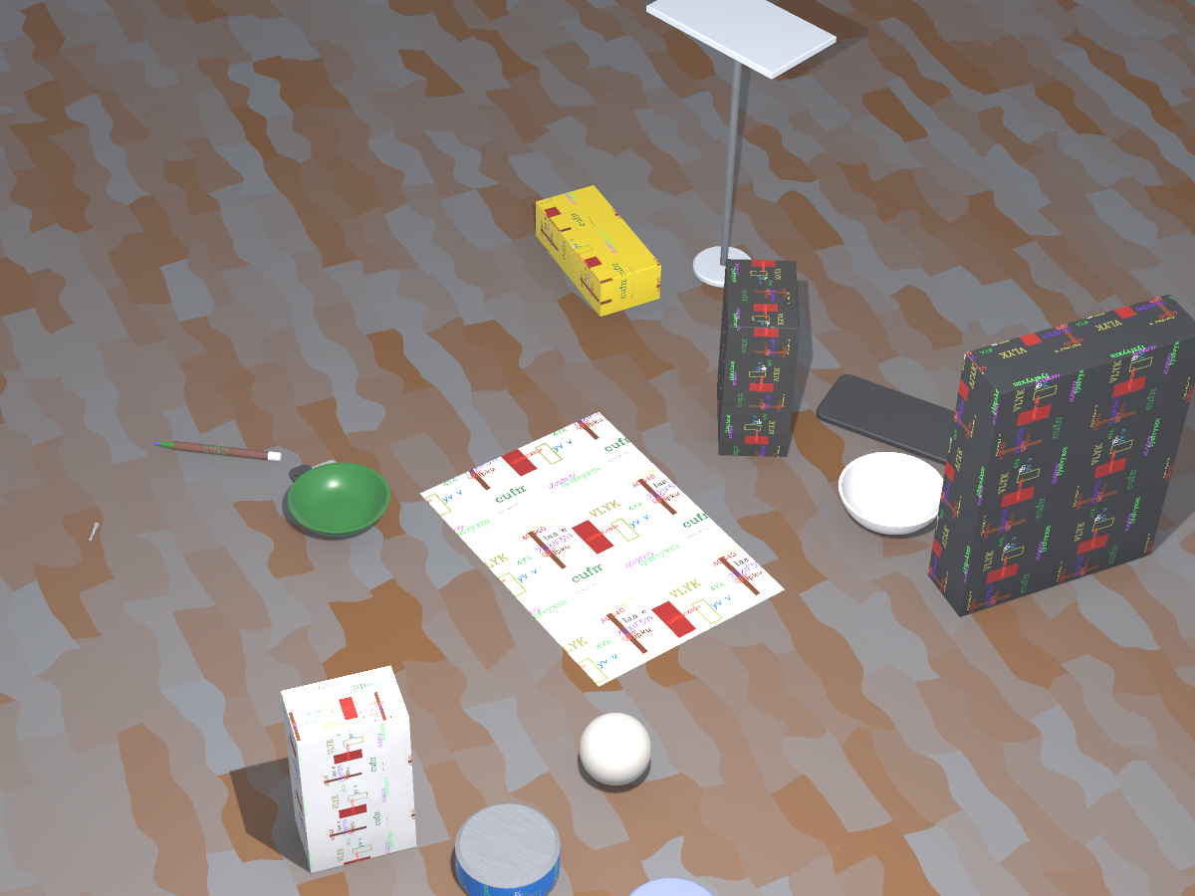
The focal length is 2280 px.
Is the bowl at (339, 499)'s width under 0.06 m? No
